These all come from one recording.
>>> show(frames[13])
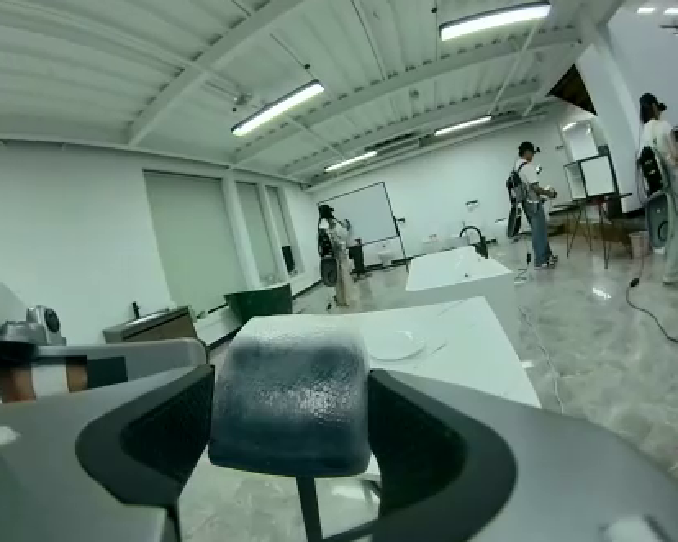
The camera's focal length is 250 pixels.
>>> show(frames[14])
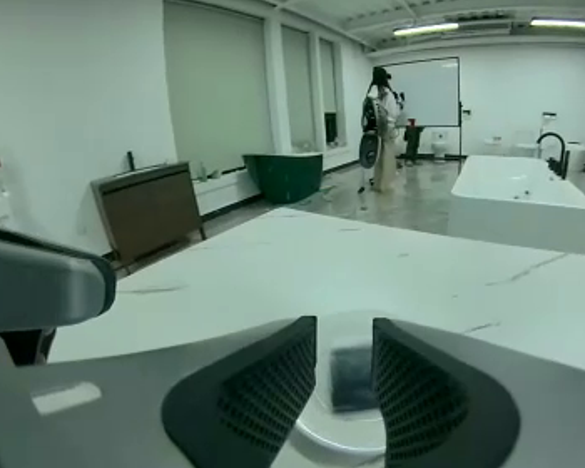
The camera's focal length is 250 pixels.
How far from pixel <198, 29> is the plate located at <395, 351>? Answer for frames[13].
2.42 meters
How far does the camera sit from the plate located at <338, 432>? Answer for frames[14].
0.18 meters
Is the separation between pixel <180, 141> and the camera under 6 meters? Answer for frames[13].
yes
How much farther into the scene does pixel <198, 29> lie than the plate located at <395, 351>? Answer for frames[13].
0.52 meters
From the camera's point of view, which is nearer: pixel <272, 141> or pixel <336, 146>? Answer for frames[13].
pixel <272, 141>
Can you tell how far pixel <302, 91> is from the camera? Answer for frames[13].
2.06 meters
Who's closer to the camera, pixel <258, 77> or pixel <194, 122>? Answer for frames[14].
pixel <194, 122>
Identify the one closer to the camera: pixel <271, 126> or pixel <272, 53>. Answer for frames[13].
pixel <272, 53>
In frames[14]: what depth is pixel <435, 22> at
3.00 meters
